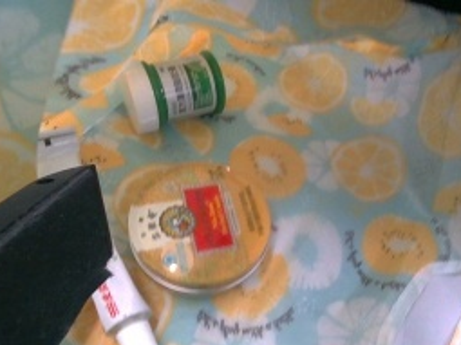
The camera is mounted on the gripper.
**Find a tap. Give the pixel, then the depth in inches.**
This image doesn't seem to have a tap in it.

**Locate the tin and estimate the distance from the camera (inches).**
<199, 226>, 8 inches

